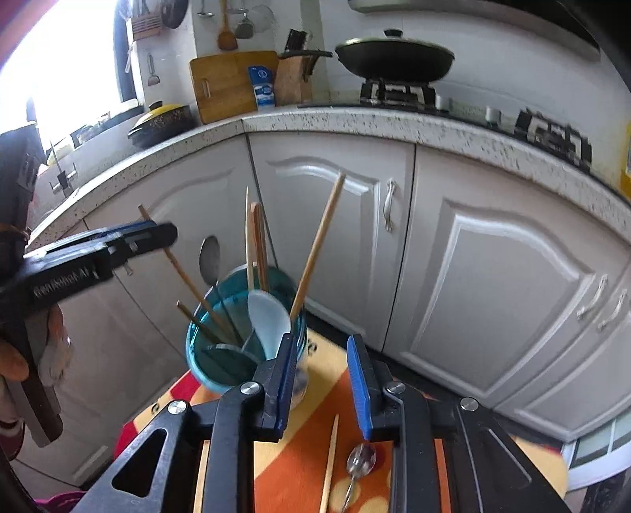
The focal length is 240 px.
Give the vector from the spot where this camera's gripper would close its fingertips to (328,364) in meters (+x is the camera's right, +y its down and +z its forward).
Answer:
(0.013, 0.074, 0.177)

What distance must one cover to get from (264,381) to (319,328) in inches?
32.22

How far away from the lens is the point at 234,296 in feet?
0.823

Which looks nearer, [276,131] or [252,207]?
[252,207]

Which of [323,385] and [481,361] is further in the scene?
[481,361]

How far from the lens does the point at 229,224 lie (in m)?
0.651

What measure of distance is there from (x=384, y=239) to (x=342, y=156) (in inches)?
7.54

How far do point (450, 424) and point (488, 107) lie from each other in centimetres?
48.2

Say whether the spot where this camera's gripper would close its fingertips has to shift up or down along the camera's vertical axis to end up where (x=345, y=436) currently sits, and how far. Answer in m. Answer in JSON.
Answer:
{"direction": "down", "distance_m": 0.141}

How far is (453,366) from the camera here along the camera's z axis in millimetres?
581

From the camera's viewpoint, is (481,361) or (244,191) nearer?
(481,361)

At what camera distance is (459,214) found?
35.2cm

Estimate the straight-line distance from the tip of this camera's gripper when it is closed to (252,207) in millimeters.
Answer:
139

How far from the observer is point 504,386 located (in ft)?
1.557

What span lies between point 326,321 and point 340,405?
0.622m

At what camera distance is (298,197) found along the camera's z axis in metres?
0.586

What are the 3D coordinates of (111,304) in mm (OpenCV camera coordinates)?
(-503, 59, 434)

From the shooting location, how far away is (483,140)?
23.2 centimetres

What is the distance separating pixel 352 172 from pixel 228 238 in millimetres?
412

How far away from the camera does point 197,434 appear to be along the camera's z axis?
64mm

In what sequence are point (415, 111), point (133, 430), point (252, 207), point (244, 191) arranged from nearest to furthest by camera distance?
1. point (252, 207)
2. point (133, 430)
3. point (415, 111)
4. point (244, 191)

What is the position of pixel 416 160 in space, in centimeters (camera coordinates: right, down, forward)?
(16.4, -19.8, 34.5)

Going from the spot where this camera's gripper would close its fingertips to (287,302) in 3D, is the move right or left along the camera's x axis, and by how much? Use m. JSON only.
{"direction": "left", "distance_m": 0.029}

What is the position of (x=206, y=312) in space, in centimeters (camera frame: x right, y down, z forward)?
(-11.7, 3.4, 23.4)

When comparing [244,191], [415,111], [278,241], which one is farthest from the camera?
[278,241]

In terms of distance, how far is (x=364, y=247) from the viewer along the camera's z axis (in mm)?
548

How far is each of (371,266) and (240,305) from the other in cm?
38.8
